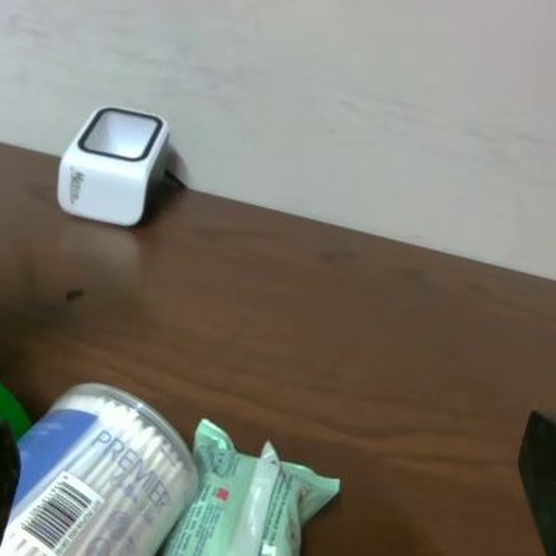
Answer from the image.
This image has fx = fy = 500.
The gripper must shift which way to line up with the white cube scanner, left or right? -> Left
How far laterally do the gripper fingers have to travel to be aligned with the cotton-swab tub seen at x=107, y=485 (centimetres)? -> 5.8 centimetres to the left
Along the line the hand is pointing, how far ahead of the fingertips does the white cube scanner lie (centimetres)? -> About 41.4 centimetres
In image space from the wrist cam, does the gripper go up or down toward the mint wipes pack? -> Down
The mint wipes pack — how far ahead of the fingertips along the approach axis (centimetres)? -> About 10.3 centimetres
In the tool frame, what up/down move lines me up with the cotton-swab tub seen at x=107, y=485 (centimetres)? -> 8.1 centimetres down
